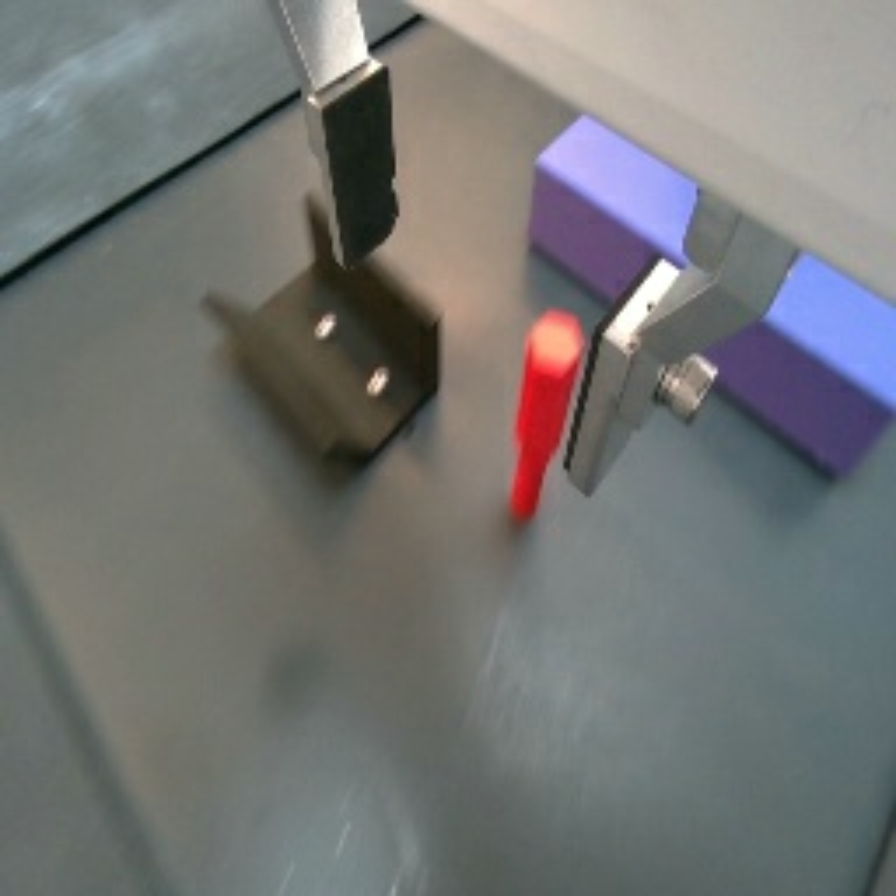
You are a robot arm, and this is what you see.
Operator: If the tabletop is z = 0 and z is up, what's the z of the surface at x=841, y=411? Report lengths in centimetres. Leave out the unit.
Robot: 3.7
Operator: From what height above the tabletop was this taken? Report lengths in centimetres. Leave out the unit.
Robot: 26.9
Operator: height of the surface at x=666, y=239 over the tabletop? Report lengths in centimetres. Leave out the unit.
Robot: 5.3
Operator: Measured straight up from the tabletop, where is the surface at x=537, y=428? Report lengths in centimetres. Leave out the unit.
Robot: 6.9
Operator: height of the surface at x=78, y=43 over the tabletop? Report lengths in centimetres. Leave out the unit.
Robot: 6.3
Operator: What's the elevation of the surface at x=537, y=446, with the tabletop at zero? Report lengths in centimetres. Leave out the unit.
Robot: 5.9
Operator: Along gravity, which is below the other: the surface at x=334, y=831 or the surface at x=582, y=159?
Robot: surface at x=334, y=831
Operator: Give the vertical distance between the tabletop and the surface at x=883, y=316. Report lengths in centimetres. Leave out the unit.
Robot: 5.4
